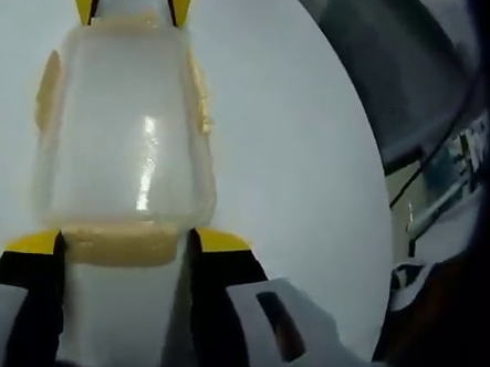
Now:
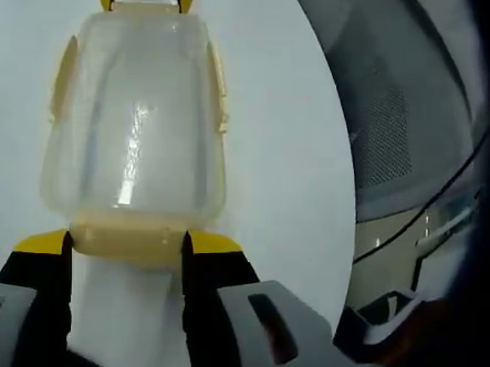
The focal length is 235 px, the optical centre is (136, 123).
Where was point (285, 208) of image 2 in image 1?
[325, 155]
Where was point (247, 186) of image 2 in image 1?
[284, 132]
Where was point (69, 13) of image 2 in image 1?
out of view
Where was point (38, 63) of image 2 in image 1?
[26, 24]
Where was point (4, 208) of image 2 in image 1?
out of view
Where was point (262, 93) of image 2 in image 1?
[273, 49]
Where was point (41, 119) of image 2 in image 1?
[30, 74]
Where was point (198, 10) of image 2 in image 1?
out of view
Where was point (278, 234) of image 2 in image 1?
[325, 183]
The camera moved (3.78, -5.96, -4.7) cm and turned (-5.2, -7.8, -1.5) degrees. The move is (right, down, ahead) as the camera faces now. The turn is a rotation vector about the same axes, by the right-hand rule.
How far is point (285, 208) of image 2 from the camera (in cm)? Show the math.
In image 1: (325, 155)
Lens distortion: too large to triangulate
Depth by eye: about 17.3 cm
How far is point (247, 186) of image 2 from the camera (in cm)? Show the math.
In image 1: (284, 132)
Lens distortion: too large to triangulate
Depth by eye: about 18.8 cm
